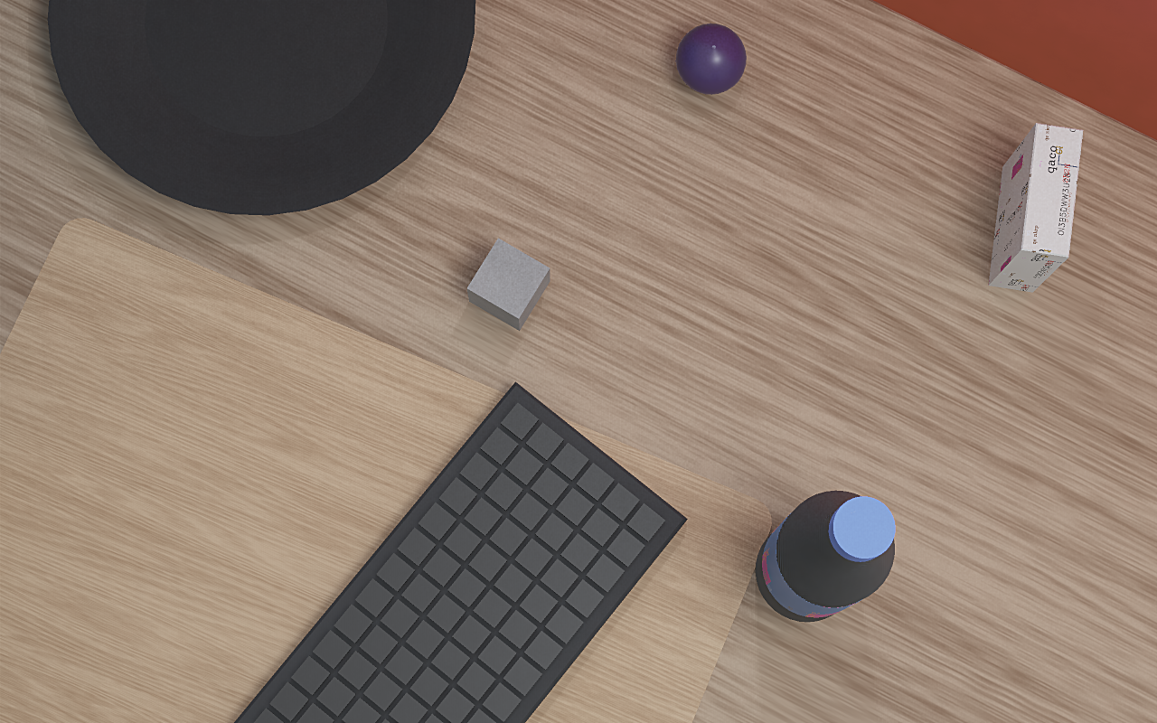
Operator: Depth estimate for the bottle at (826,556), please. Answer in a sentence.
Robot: The range from the camera to the bottle at (826,556) is 1.06 m.
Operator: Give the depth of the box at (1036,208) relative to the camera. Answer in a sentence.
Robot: In this image, the depth of the box at (1036,208) is roughly 1.19 m.
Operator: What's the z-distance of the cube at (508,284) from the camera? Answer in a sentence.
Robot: The cube at (508,284) appears at a camera distance of 1.23 m.
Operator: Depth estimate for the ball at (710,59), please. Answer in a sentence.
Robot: The distance between the lens and the ball at (710,59) is 1.26 m.
